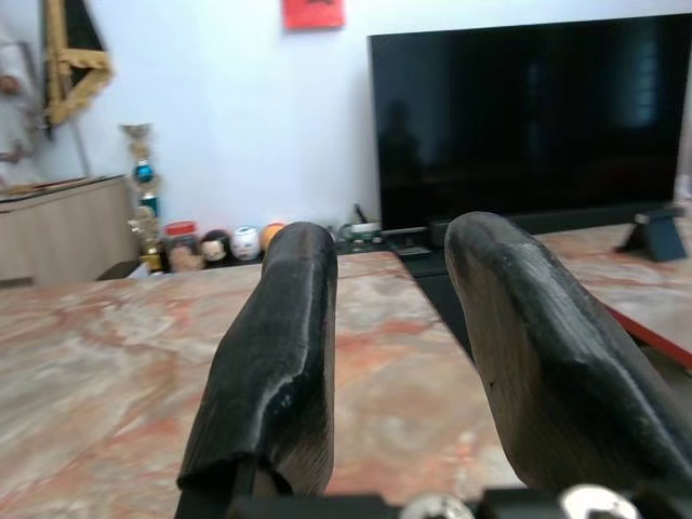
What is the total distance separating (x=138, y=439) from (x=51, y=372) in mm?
226

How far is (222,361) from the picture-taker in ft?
0.21

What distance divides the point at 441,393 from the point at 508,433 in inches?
14.69

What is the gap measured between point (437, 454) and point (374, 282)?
1.356 feet

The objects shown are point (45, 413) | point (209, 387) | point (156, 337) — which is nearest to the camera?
point (209, 387)

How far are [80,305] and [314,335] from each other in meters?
0.87

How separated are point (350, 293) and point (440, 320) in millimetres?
177

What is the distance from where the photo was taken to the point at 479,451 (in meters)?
0.35

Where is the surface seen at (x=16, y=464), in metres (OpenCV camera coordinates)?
(-0.294, 0.184, 0.380)

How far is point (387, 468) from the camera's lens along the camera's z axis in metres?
0.34

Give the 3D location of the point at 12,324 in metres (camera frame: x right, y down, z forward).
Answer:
(-0.563, 0.115, 0.715)

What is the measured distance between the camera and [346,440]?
0.38 m

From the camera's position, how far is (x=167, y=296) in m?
0.78

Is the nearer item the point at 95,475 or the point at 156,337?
the point at 95,475

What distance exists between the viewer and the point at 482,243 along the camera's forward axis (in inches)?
3.15

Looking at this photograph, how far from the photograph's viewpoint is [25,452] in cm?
39.5

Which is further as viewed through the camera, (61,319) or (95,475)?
(61,319)

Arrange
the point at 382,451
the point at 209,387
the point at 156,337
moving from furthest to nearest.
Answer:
the point at 156,337 → the point at 382,451 → the point at 209,387

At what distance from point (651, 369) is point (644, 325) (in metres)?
0.55

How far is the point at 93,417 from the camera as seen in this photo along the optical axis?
1.436 ft

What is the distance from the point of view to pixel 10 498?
0.34m

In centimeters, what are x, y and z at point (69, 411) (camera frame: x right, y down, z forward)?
(-29.5, 16.4, 45.2)
